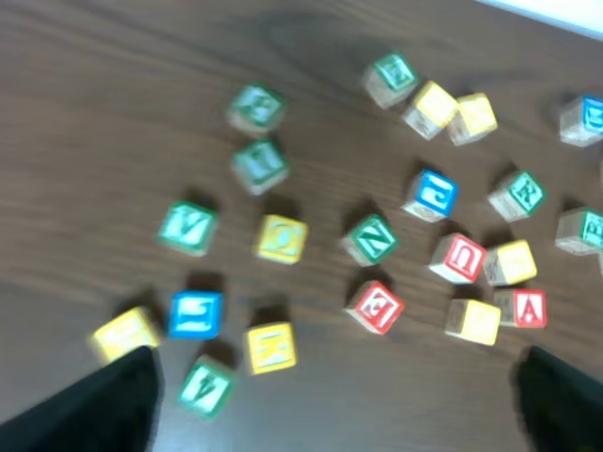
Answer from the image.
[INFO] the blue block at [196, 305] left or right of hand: left
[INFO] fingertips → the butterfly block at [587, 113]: 40.0 cm
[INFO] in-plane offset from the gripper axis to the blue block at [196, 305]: left 9.5 cm, then down 10.1 cm
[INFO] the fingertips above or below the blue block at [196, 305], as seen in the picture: below
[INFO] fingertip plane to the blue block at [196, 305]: 15.8 cm
